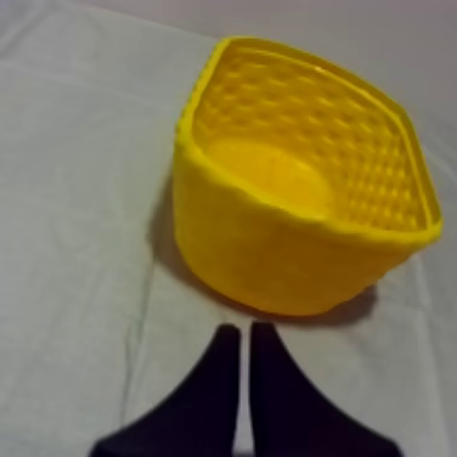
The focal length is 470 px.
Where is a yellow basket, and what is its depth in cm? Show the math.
Position in the image: (316, 232)
Endpoints: (178, 129), (418, 249)
Size in pixels = sqrt((418 - 178)^2 + (249 - 129)^2) = 268 px
True size: about 15.8 cm
Depth = focal length * true size / size in pixels = 470 * 15.8 / 268 = 27.7 cm
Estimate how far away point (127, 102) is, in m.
0.44
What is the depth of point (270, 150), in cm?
45.7
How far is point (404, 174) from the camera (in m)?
0.37
